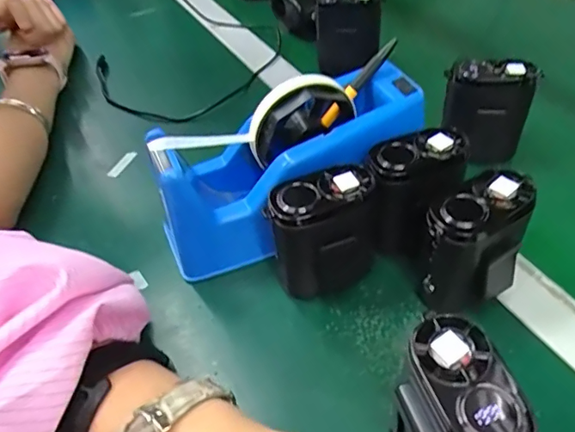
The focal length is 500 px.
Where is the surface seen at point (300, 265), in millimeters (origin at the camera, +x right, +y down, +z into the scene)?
(8, 31, 313)

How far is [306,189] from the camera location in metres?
0.30

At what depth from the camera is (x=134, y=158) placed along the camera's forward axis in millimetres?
477

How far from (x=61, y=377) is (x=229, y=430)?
81mm

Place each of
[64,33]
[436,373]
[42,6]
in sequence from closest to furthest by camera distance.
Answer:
[436,373] → [42,6] → [64,33]

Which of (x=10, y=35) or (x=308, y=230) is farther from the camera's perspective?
(x=10, y=35)

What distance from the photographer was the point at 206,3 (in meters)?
0.74

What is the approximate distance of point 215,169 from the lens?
0.38 m

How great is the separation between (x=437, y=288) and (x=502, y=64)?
8.09 inches

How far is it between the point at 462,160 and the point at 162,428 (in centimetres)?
23.5

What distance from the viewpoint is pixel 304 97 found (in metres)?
0.34

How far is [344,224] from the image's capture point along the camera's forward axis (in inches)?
11.80

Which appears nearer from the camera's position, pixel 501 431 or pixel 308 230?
pixel 501 431

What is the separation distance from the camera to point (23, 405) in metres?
0.22

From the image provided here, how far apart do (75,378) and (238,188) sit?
191 mm

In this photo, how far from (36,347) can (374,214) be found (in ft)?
0.64

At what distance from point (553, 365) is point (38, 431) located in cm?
27.5

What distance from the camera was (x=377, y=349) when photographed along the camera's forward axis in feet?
1.04

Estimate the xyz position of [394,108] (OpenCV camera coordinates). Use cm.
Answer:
(7.5, -7.5, 34.7)

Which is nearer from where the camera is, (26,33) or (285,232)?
(285,232)

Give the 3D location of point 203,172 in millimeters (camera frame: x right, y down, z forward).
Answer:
(-63, -32, 376)

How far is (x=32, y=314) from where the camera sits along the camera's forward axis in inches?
9.33

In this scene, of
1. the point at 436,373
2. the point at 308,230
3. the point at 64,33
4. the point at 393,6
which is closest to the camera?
the point at 436,373
